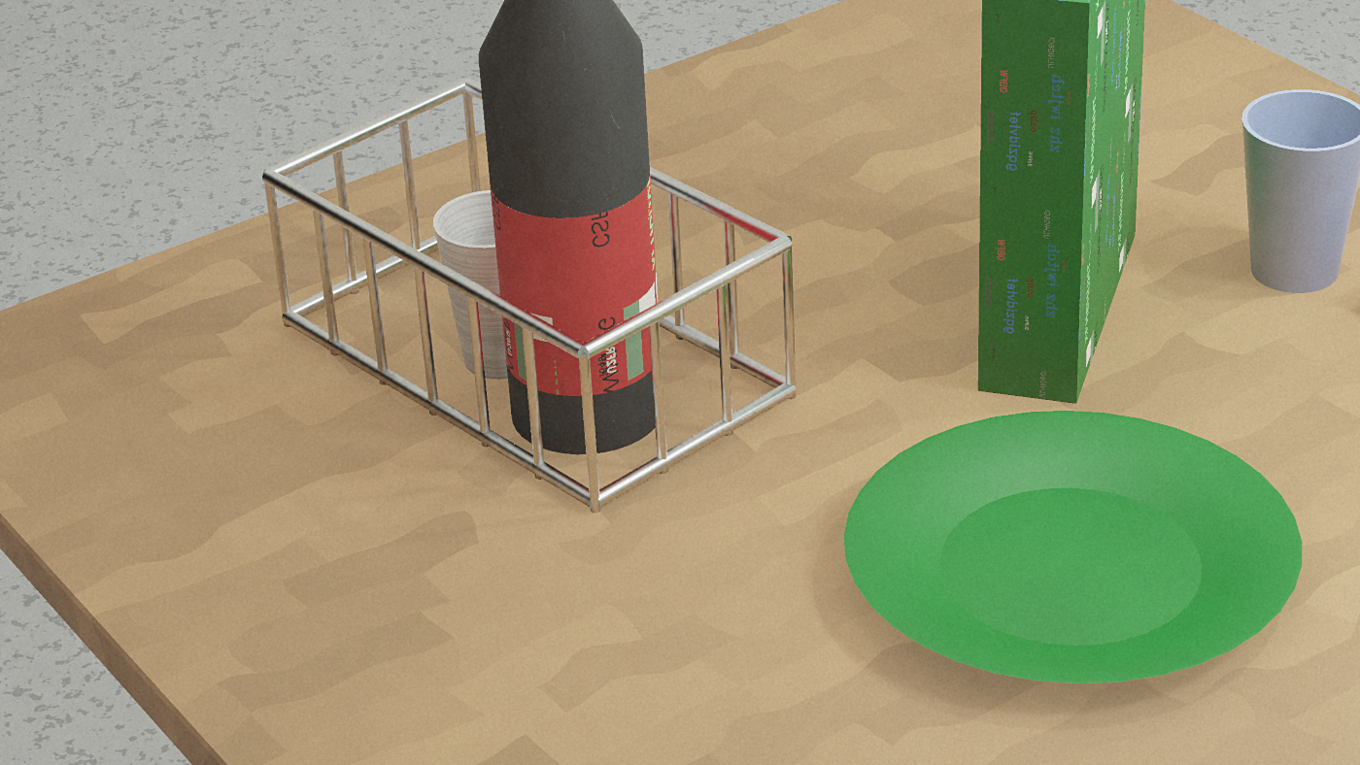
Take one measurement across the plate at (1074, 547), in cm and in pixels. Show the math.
Actual size ≈ 23.7 cm
Edges: (844, 547), (1301, 547)
Size in the image = 1301 − 844 = 457 px
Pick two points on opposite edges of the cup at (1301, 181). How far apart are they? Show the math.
Actual size ≈ 12.1 cm
Edges: (1301, 89), (1301, 292)
Size in the image = 292 − 89 = 203 px
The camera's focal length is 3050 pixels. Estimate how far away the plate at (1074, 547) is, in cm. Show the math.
Depth = focal length × actual size / size in the image = 3050 × 23.7 / 457 = 158.2 cm
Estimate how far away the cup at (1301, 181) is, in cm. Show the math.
Depth = focal length × actual size / size in the image = 3050 × 12.1 / 203 = 181.8 cm
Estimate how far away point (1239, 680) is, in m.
1.528
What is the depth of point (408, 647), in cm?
158.1
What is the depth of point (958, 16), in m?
2.147
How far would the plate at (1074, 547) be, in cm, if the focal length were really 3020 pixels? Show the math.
Depth = focal length × actual size / size in the image = 3020 × 23.7 / 457 = 156.6 cm
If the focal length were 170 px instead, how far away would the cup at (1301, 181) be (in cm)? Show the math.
Depth = focal length × actual size / size in the image = 170 × 12.1 / 203 = 10.1 cm
